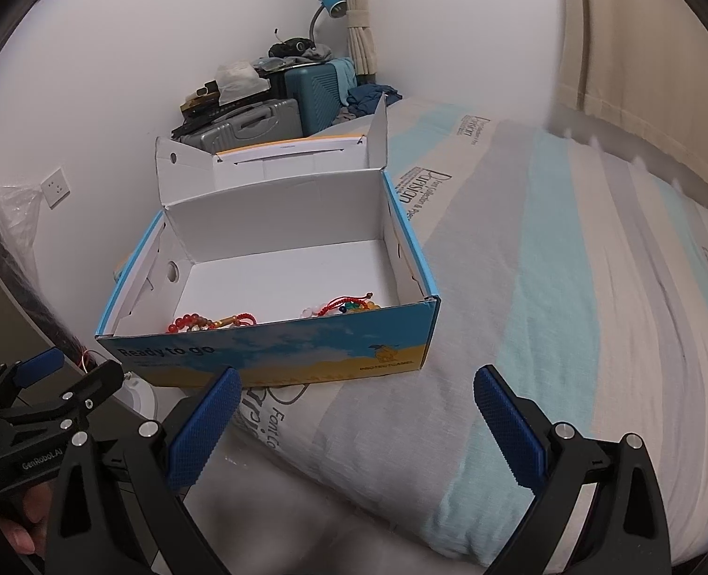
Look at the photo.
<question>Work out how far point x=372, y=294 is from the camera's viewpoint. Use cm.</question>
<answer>Close to 37.0 cm.</answer>
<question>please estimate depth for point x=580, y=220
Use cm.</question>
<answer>Estimated at 48.4 cm.</answer>
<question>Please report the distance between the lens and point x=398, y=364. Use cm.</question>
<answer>Maybe 28.0 cm.</answer>
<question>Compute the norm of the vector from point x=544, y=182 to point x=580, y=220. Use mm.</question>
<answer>About 177 mm apart.</answer>
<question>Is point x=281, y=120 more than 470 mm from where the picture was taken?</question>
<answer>yep</answer>
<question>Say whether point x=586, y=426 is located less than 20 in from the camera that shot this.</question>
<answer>yep</answer>
